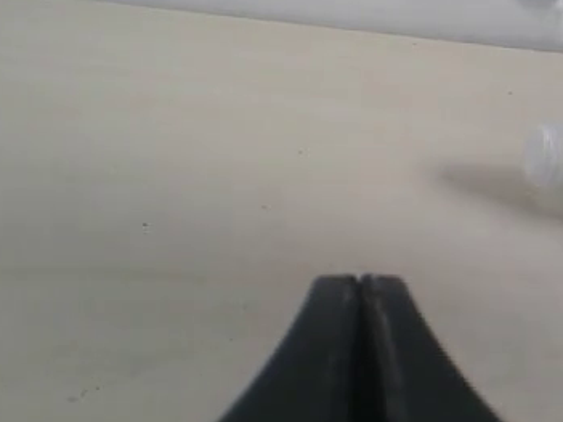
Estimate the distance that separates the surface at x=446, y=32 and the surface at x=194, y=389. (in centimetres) ~41.0 centimetres
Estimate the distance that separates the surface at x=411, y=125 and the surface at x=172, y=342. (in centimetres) ~24.8 centimetres
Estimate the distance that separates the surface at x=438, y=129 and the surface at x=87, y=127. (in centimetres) ~23.7 centimetres
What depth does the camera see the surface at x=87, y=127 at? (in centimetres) ~49.7 centimetres
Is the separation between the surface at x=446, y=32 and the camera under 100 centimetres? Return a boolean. true
